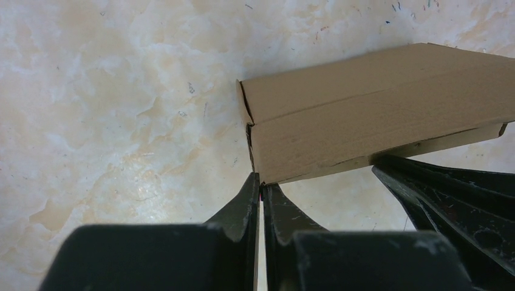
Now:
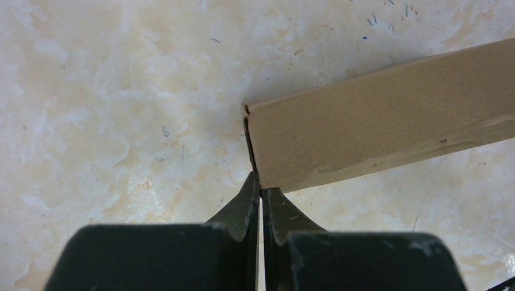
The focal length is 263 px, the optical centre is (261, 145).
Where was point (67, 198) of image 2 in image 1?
[90, 141]
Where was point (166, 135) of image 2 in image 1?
[191, 91]
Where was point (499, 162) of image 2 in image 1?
[495, 155]
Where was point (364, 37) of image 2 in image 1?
[387, 22]
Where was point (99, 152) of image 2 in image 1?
[126, 100]
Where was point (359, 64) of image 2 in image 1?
[379, 46]
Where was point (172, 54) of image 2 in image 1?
[207, 15]
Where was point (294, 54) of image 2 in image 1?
[320, 29]
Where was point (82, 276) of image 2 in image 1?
on the gripper
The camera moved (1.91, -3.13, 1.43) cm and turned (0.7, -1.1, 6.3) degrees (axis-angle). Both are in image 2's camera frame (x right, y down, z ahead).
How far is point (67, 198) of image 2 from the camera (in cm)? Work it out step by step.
In image 1: (90, 141)
Lens distortion: small
Corrected for the turn = (90, 141) rotated by (-0.7, 1.1, -6.3) degrees = (98, 163)
Shift in y = 163 - 198 = -35 px
Pixels from centre = 163 - 145 = 18 px
Depth = (focal length × move down - pixels from centre × move ahead) / shift = (263 × (-3.13) - 18 × 1.43) / (-35) = (-823.19 - 25.74) / (-35) = -848.93 / (-35) = 24.3 cm
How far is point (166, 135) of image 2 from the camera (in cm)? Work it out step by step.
In image 1: (191, 91)
Lens distortion: small
Corrected for the turn = (191, 91) rotated by (-0.7, 1.1, -6.3) degrees = (191, 102)
Shift in y = 102 - 135 = -33 px
Pixels from centre = 102 - 145 = -43 px
Depth = (focal length × move down - pixels from centre × move ahead) / shift = (263 × (-3.13) - (-43) × 1.43) / (-33) = (-823.19 - (-61.49)) / (-33) = -761.7 / (-33) = 23.1 cm
